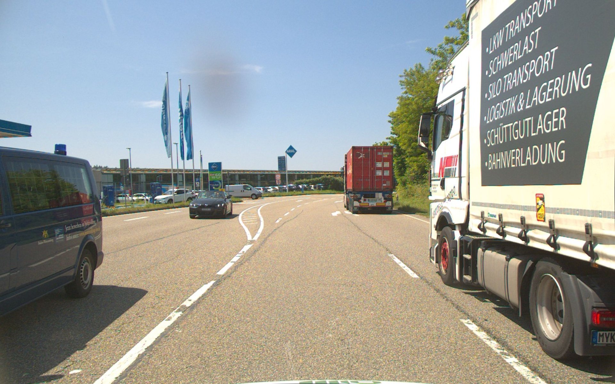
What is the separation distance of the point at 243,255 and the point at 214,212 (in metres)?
14.8

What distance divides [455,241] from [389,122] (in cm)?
5210

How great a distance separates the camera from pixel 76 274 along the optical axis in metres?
6.95

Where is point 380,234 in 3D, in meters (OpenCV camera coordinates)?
(2.40, 1.53, 18.20)

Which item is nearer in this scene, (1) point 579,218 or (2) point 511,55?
(1) point 579,218

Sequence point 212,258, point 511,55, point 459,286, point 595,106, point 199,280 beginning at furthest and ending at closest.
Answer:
1. point 212,258
2. point 199,280
3. point 459,286
4. point 511,55
5. point 595,106

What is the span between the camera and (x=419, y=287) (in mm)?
8272

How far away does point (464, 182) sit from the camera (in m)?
7.58

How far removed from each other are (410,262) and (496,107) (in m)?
5.38

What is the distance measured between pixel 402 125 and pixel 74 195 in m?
53.0

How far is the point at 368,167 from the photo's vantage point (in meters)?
30.3

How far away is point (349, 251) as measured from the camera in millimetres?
12787

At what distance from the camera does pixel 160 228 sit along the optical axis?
65.1 ft

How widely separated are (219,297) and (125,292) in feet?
4.75

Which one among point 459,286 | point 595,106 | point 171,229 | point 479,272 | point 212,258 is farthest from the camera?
point 171,229

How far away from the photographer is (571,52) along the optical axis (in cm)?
436

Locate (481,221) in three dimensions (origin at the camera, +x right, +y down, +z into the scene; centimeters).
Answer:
(220, 41, 676)

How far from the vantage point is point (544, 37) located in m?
4.82

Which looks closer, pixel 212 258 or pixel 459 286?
pixel 459 286

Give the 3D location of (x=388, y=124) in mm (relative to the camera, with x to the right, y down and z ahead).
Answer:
(8671, -7032, 58833)

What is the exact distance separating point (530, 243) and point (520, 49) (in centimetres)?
194

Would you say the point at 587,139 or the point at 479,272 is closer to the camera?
the point at 587,139

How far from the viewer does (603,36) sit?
12.7ft
